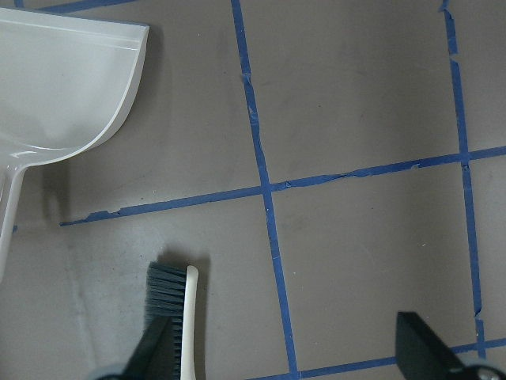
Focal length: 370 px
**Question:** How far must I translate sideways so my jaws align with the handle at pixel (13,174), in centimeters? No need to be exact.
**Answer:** Roughly 27 cm to the left.

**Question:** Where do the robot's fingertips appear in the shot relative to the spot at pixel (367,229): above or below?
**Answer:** In the shot, the robot's fingertips are below the spot at pixel (367,229).

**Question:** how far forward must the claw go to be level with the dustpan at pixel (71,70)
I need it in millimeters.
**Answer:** Approx. 279 mm.

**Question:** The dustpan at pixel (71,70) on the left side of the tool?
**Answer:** Yes

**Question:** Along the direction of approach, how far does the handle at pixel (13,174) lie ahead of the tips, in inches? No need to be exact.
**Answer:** Still 9 in.

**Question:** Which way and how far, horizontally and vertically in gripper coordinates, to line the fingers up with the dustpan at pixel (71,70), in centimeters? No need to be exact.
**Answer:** It's 22 cm to the left and 16 cm up.

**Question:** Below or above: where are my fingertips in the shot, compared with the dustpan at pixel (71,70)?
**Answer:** In the shot, the fingertips are below the dustpan at pixel (71,70).

